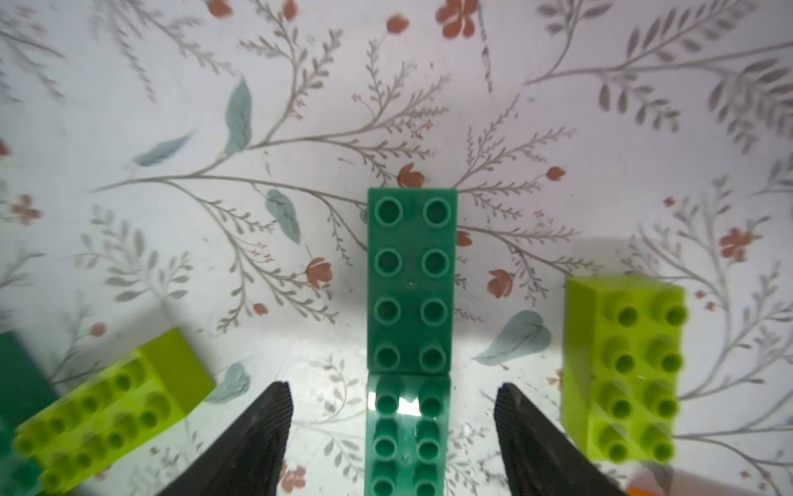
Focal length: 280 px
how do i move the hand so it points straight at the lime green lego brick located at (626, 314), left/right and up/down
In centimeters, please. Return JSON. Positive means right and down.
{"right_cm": 8.2, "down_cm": -2.2}

